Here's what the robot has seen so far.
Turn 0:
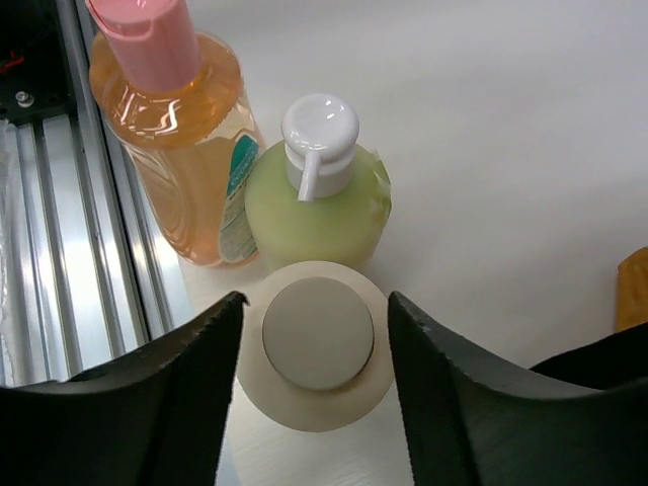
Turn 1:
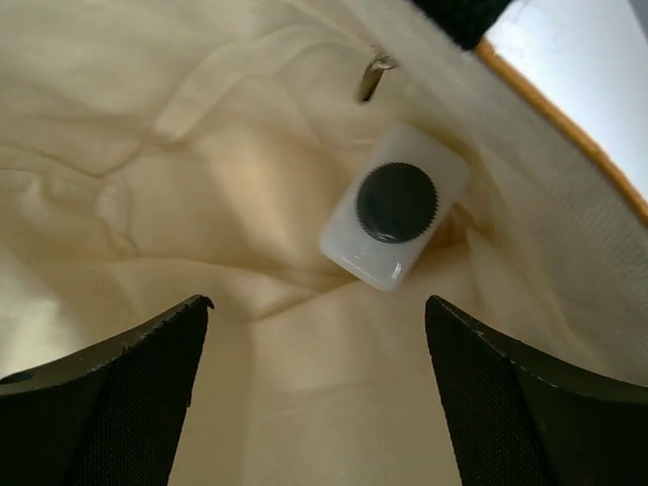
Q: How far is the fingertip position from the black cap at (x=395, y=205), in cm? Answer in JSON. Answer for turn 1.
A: {"value_cm": 6.4}
